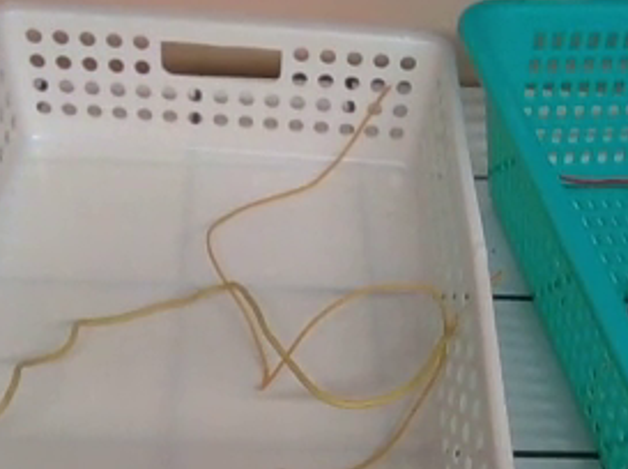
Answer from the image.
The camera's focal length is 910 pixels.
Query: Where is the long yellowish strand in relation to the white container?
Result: The yellowish strand is lying mostly in the white container.
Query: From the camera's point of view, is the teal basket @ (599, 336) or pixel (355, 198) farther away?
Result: Pixel (355, 198) is the farther one.
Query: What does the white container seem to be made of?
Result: White plastic
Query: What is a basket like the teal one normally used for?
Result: It is normally used for holding, storing or carrying items.
